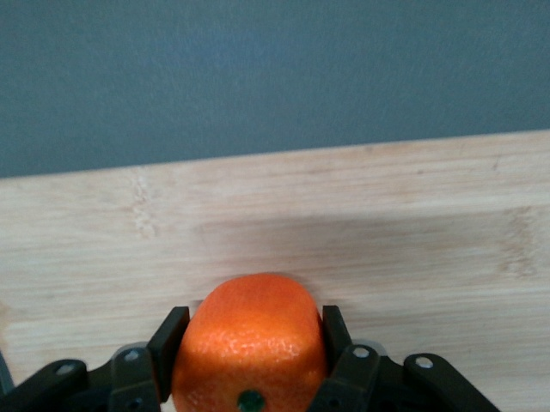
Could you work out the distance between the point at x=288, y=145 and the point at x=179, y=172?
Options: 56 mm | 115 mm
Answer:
56 mm
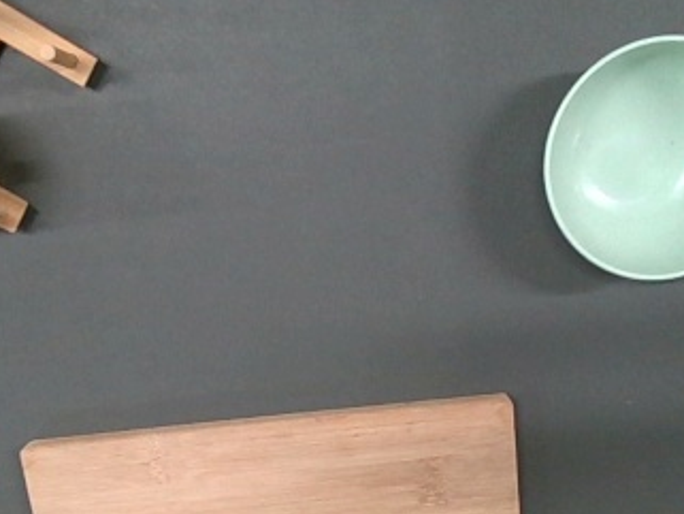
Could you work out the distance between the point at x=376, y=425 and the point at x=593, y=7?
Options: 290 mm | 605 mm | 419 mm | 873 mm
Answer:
290 mm
